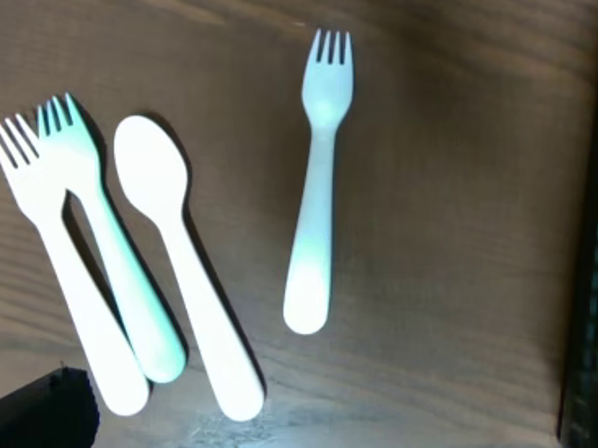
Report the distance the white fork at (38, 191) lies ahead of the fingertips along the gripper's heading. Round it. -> 17 cm
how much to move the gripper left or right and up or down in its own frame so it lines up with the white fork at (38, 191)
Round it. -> left by 15 cm / down by 4 cm
